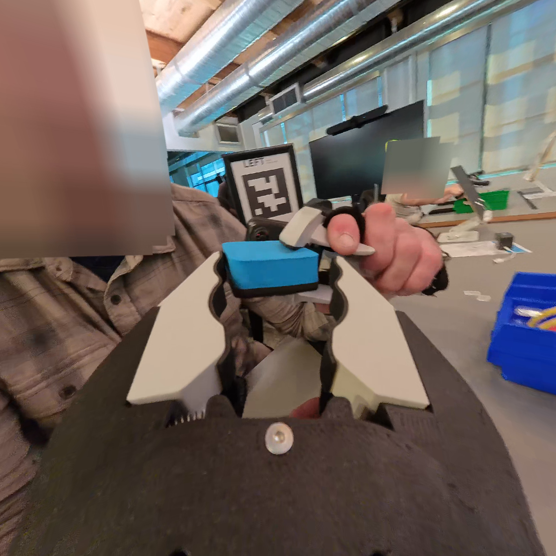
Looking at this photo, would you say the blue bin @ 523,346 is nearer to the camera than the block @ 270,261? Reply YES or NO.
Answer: NO
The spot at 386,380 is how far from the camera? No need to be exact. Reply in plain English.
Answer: In camera coordinates, the spot at 386,380 has a depth of 7 centimeters.
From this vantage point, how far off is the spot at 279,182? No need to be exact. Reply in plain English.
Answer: The spot at 279,182 sits 80 centimeters from the camera.
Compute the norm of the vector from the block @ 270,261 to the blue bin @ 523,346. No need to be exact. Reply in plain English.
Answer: The real-world distance between the block @ 270,261 and the blue bin @ 523,346 is approximately 39 centimeters.
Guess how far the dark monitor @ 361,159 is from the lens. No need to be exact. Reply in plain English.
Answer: The camera is separated from the dark monitor @ 361,159 by 345 centimeters.
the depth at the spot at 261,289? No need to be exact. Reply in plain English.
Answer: Along the camera's viewing axis, the spot at 261,289 is 12 centimeters out.
